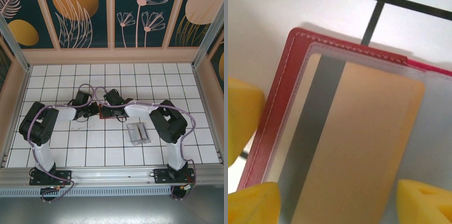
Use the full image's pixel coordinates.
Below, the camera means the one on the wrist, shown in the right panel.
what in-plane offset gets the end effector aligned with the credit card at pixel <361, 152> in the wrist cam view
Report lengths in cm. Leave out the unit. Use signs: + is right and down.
+1.0, -1.1
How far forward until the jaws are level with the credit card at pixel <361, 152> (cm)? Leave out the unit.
1.2
